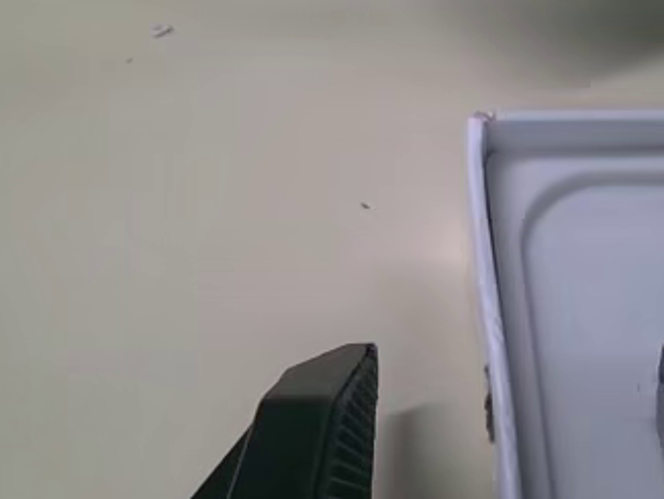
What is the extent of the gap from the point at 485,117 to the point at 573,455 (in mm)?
53

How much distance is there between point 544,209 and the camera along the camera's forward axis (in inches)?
4.66

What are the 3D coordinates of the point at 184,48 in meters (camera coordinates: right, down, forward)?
(-0.027, -0.038, 0.160)

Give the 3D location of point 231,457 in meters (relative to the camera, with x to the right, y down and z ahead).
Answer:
(-0.009, 0.019, 0.073)

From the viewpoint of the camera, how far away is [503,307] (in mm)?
111

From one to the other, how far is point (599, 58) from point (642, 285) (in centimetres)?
5.2

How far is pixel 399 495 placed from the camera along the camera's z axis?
10.4cm

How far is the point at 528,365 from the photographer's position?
0.346ft

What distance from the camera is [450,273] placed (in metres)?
0.122

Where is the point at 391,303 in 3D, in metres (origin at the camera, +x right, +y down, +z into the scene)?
(0.009, 0.008, 0.121)

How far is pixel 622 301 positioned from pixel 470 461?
3.1 cm

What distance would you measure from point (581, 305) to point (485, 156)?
2.8cm

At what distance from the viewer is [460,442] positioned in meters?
0.106

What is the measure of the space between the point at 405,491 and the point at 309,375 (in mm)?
30

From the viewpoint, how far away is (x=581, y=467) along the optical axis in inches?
3.86

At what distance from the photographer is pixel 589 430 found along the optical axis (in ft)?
0.329

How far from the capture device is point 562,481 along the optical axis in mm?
97
